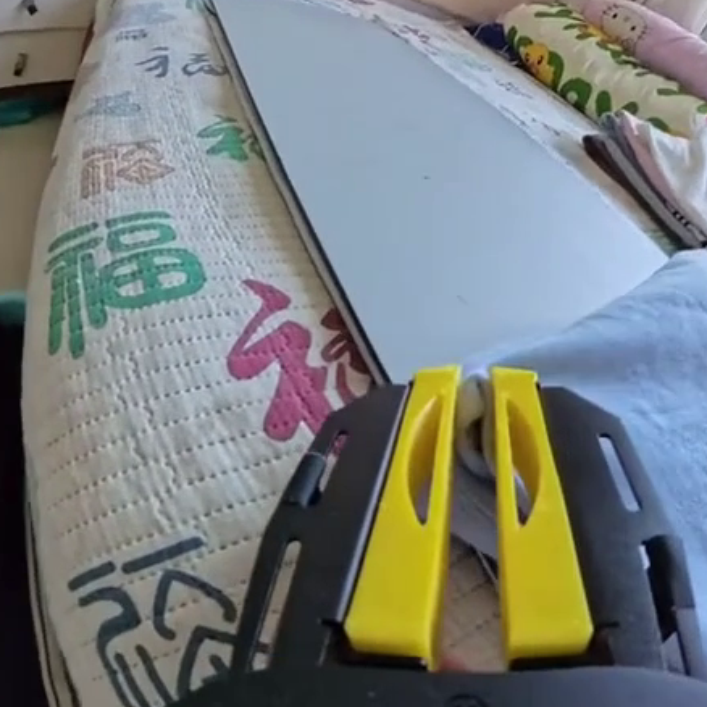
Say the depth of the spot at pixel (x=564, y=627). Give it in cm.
5.4
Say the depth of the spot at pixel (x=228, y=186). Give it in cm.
31.2
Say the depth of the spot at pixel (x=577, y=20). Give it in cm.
127.1
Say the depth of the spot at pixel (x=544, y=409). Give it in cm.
9.6
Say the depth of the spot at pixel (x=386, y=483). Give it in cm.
8.7
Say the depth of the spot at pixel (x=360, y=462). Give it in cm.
9.2
